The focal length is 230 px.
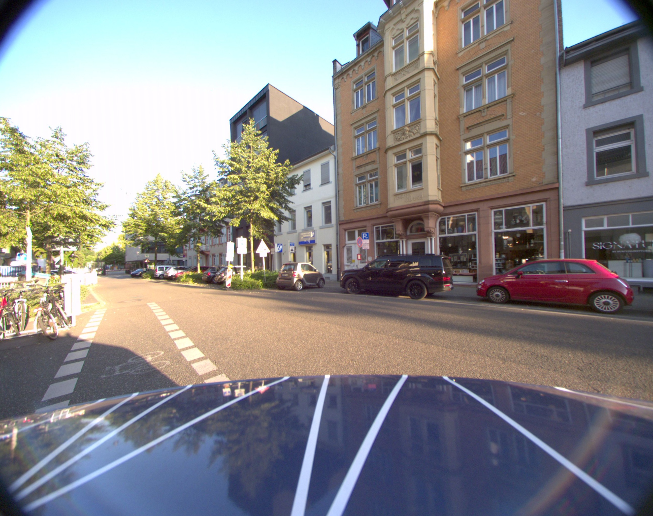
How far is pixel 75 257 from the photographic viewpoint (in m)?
28.3

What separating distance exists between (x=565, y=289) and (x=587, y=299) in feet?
1.59

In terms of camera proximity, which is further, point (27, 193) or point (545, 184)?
point (545, 184)

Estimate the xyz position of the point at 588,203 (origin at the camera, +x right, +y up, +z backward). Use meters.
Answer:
(10.21, 2.23, -8.99)

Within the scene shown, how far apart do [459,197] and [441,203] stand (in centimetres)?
85

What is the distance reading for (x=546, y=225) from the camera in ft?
32.5

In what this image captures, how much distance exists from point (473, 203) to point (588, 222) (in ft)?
13.4

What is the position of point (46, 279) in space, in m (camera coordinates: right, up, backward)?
(-16.20, -1.10, -13.23)

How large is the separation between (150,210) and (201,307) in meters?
32.0

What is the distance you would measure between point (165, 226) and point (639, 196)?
4084 centimetres

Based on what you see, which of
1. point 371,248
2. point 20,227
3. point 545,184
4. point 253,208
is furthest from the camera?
point 371,248

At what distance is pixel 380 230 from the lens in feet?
50.8

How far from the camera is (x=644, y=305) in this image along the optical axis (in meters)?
7.45

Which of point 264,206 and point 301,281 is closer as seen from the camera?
point 301,281

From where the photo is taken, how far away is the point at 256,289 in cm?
1363

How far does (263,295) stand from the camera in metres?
11.3

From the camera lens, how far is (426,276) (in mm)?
8406

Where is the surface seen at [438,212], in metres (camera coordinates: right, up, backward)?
(5.79, 2.52, -11.94)

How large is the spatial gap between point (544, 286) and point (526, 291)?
452mm

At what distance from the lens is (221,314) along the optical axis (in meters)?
7.31

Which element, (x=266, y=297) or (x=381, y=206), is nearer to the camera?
(x=266, y=297)

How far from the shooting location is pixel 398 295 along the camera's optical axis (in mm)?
9222

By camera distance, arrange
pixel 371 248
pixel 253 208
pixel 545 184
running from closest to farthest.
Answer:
pixel 545 184 < pixel 253 208 < pixel 371 248
